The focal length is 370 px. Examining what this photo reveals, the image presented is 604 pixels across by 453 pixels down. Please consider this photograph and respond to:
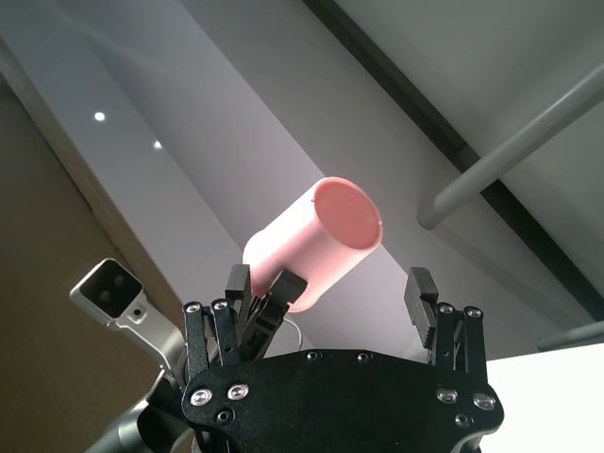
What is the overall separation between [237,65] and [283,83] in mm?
109

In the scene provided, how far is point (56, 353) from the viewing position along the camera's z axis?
99.7cm

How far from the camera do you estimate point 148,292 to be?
3.548ft

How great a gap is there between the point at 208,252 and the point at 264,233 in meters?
0.935

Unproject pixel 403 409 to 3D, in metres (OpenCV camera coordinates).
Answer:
(0.028, 0.050, 0.104)

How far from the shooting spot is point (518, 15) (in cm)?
71.0

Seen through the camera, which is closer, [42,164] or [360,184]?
[360,184]

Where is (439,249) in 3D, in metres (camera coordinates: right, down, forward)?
(0.282, 0.040, 0.776)

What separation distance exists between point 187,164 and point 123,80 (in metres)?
0.406

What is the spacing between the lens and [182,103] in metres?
1.060

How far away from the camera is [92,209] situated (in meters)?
1.163

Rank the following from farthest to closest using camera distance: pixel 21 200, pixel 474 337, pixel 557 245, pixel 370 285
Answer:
pixel 21 200 > pixel 557 245 > pixel 370 285 > pixel 474 337

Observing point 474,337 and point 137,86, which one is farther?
point 137,86

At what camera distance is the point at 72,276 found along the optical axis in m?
1.088

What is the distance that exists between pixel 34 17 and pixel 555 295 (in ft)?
6.209

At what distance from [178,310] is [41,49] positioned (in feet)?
3.504

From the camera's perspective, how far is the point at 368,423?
99 millimetres

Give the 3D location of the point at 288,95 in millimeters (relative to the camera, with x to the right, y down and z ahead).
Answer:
(-36, -302, 832)

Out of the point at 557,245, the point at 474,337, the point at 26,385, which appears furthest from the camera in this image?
the point at 26,385

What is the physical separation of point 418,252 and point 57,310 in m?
0.991

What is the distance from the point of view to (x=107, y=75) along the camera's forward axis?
1332mm

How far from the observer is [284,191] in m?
0.882
